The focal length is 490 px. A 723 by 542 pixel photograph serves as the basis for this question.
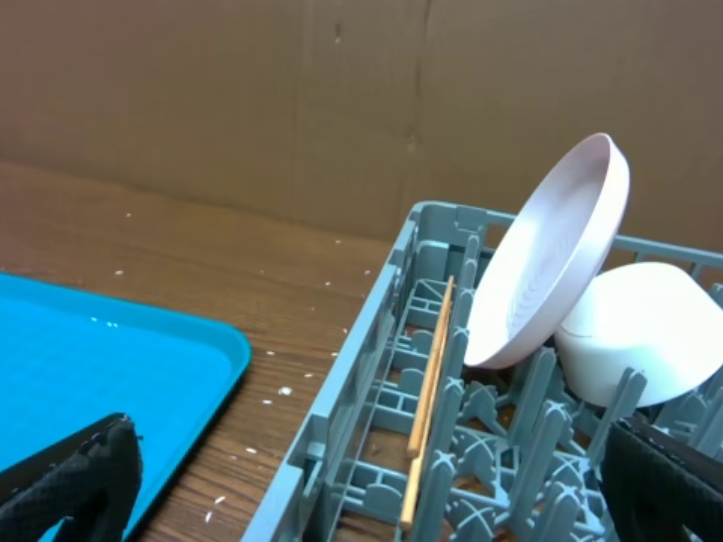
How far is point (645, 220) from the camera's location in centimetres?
55.5

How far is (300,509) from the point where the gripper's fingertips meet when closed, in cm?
12.7

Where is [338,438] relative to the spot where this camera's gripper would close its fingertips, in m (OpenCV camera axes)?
(-0.014, 0.051, 0.156)

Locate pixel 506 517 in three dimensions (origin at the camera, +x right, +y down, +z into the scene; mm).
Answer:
(83, 140, 276)

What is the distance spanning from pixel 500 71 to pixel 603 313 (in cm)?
32.4

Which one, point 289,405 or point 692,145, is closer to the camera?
point 289,405

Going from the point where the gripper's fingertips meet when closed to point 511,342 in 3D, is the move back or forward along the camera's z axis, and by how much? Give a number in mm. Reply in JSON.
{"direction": "forward", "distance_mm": 191}

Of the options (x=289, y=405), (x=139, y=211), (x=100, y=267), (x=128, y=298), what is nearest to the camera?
(x=289, y=405)

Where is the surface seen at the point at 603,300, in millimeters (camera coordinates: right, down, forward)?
(168, 20, 336)

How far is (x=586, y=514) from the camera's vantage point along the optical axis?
0.925 feet

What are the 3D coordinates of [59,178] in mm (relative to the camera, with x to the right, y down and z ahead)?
(-464, -143, 755)

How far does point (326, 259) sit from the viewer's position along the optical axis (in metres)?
0.589

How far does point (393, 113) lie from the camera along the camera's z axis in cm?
59.0

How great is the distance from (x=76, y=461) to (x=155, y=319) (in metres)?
0.376

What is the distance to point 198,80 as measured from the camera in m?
0.646

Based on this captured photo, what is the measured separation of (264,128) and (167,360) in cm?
36.5

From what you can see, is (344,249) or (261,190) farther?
(261,190)

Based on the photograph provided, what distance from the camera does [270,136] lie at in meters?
0.649

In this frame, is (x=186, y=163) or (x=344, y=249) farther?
(x=186, y=163)

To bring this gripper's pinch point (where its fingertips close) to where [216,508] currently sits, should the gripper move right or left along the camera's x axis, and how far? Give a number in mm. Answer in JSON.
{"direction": "left", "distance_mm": 86}

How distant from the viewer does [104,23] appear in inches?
25.65

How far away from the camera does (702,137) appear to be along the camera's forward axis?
504 millimetres

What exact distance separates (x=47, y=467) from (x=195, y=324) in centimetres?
36.4

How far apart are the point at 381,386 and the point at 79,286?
32.0 cm

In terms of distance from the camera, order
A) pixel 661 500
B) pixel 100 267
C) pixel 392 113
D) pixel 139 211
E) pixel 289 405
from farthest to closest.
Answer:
pixel 139 211
pixel 392 113
pixel 100 267
pixel 289 405
pixel 661 500

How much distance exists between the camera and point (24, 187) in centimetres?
70.6

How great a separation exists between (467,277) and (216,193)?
1.363 ft
